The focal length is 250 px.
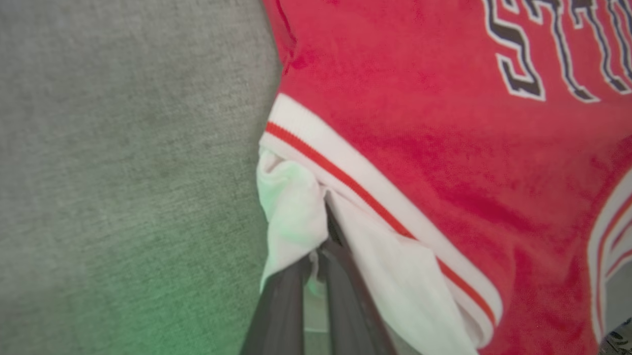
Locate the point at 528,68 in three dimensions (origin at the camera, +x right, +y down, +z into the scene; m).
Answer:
(0.123, -0.063, 0.140)

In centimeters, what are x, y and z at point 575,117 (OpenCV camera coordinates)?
(15.5, -3.6, 14.3)

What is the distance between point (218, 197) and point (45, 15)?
0.109 meters

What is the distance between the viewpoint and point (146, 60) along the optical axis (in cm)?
9.8

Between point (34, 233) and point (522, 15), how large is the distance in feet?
0.870

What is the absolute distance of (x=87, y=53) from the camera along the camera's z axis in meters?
0.095

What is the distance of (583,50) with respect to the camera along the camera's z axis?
15.3 cm

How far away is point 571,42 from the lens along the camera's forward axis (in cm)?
15.1

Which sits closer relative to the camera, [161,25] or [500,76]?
[161,25]

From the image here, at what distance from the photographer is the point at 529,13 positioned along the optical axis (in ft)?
0.478

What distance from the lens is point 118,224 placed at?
0.092m

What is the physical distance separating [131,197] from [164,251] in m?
0.024

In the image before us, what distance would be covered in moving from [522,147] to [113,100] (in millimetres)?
195

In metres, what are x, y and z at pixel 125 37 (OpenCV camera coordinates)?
(-0.078, -0.058, 0.098)

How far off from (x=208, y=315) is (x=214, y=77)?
94 millimetres

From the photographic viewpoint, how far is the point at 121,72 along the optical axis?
0.096 meters

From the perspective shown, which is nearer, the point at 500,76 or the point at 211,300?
the point at 211,300

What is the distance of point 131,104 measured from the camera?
0.095 metres

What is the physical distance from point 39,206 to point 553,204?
241mm

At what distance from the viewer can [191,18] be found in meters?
0.102

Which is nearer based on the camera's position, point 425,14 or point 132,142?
point 132,142
